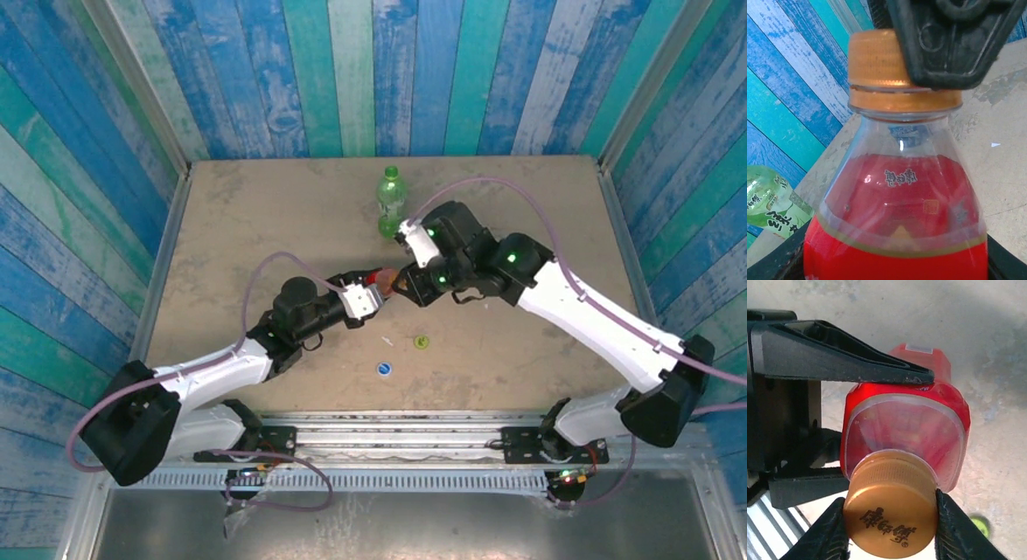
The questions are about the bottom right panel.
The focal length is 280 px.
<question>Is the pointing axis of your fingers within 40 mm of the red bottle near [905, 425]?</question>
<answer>yes</answer>
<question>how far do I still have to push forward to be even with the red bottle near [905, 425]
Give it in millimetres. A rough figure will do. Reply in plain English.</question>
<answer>31 mm or so.</answer>
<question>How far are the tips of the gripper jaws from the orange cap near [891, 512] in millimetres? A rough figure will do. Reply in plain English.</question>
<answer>11 mm away.</answer>
